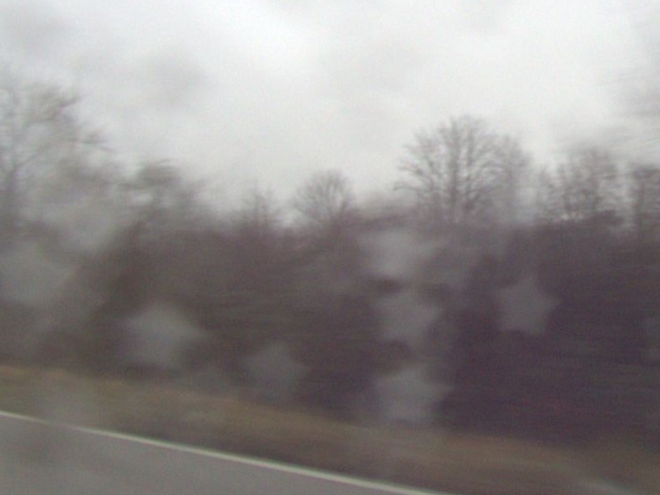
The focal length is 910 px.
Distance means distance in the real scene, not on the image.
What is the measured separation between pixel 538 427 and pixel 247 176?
472 inches

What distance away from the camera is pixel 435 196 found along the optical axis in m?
19.1

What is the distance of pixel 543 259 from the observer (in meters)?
14.4

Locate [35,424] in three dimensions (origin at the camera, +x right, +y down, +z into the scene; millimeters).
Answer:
(-3441, 2055, 11347)

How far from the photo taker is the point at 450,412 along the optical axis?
41.6ft

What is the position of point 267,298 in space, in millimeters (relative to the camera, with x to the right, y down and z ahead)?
(-1054, 892, 16282)

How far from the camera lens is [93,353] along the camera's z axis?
18.7 meters

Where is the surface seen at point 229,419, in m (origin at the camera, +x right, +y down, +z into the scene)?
(-1.19, 2.04, 11.27)

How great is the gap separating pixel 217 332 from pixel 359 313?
350 cm

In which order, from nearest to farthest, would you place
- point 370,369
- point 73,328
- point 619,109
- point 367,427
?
point 367,427, point 619,109, point 370,369, point 73,328

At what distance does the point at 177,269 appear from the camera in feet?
64.2

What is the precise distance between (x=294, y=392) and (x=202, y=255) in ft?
15.2

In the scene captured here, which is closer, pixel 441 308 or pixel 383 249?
pixel 441 308

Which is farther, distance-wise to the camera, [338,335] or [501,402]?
[338,335]

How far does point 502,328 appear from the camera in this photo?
12200mm

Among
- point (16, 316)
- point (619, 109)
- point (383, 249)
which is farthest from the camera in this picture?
point (16, 316)

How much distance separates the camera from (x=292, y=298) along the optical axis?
49.6 ft

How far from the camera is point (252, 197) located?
22454mm

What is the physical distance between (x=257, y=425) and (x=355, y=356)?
358 cm

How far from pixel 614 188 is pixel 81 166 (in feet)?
54.8

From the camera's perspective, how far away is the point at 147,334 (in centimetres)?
1770

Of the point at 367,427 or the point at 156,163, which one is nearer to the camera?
the point at 367,427

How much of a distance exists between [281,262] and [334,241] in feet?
3.49
